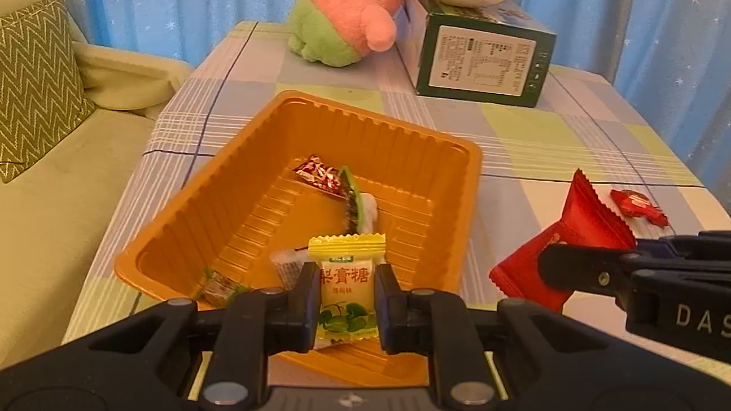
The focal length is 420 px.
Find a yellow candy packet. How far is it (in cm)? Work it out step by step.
Location: (346, 260)
Edges: (346, 235), (352, 340)
Size in the image = √((352 − 346)² + (340 − 235)²) = 105 px
True size ≈ 3.9 cm
Depth = focal length × true size ÷ size in the image = 420 × 3.9 ÷ 105 = 15.6 cm
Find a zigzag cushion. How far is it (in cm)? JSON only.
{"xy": [17, 71], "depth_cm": 78.6}
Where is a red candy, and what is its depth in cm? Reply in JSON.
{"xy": [631, 204], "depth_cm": 41.4}
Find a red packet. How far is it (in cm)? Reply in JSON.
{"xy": [587, 222], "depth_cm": 16.6}
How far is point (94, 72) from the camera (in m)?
1.050
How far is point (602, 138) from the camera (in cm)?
58.2
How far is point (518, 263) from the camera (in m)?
0.190
